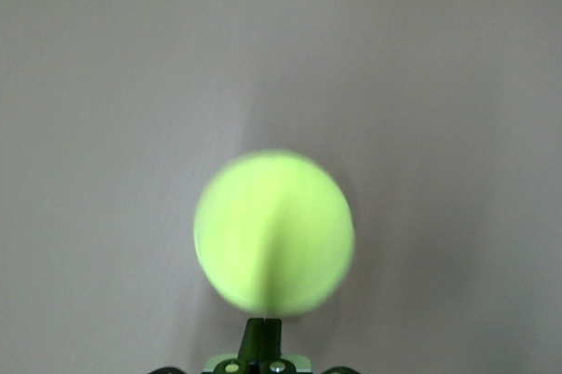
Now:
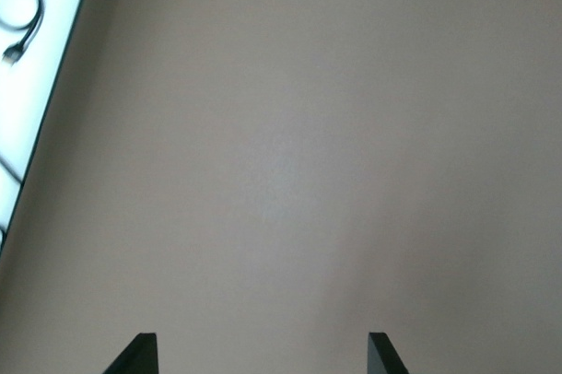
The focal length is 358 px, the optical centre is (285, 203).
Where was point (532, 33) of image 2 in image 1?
out of view
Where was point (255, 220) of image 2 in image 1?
[19, 353]
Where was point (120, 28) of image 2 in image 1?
out of view
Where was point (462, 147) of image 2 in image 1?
[533, 104]
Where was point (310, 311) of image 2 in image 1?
out of view
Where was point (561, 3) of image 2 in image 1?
out of view
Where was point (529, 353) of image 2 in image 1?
out of view
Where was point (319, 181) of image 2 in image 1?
[179, 229]
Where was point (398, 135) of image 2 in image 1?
[371, 87]
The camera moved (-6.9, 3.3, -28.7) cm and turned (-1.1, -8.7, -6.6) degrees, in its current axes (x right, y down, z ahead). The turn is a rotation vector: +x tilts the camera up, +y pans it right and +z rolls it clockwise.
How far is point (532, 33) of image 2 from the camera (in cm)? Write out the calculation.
Same point in image 1: out of view, so can't triangulate
Depth ≈ 42.1 cm
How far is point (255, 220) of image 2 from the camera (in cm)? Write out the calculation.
Same point in image 1: (19, 353)
Lens distortion: small
Corrected for the turn = (19, 353) rotated by (1.1, 8.7, 6.6) degrees = (84, 306)
Parallax in x = 84 - 255 = -171 px
Pixels from centre = 84 - 285 = -201 px
Depth = (focal length · move right - pixels from centre · move ahead) / parallax = (358 · (-6.9) - (-201) · (-28.7)) / (-171) = (-2470.2 - 5768.7) / (-171) = -8238.9 / (-171) = 48.2 cm
